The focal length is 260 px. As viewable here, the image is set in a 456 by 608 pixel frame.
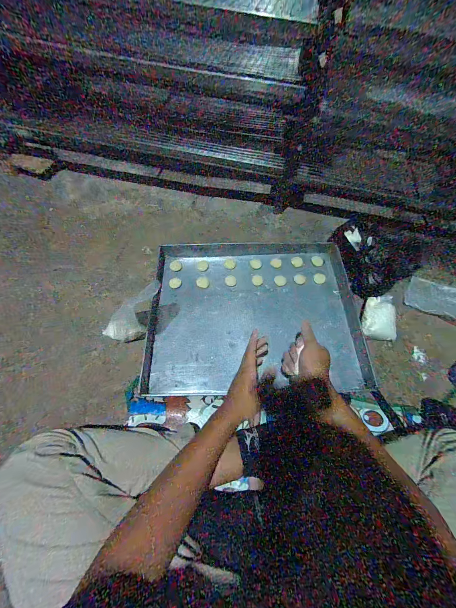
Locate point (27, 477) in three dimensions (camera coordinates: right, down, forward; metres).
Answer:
(-0.283, 0.245, 0.361)

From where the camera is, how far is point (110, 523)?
1.209 feet

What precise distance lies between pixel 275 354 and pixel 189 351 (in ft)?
0.701

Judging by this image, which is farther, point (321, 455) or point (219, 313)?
point (219, 313)

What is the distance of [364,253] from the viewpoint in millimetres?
725

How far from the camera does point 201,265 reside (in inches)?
29.38

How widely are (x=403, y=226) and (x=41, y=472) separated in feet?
2.876

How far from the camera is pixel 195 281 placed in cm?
72.9

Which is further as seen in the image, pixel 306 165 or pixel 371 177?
pixel 306 165

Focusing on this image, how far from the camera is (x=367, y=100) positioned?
588 mm

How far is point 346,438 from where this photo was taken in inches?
15.97

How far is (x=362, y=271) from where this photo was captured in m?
0.719

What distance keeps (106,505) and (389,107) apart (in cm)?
94.5

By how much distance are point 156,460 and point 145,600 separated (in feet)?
0.527

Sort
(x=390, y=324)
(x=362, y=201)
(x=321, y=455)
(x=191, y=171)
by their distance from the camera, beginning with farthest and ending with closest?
(x=191, y=171)
(x=362, y=201)
(x=390, y=324)
(x=321, y=455)

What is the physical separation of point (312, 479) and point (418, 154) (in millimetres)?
695

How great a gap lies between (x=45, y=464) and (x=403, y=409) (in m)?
0.706

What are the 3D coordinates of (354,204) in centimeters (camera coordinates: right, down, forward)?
(36.3, -28.6, 73.3)

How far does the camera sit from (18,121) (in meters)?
0.603

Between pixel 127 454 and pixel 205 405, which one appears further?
pixel 205 405

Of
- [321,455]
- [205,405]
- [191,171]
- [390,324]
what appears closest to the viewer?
[321,455]

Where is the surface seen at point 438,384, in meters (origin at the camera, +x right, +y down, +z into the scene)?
(0.508, 0.194, 0.617)

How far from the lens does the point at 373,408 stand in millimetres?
578
